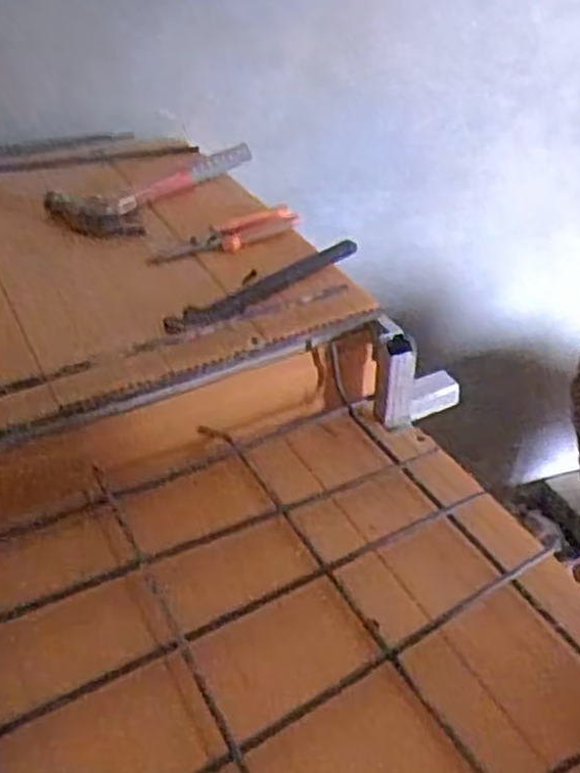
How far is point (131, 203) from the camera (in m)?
1.02
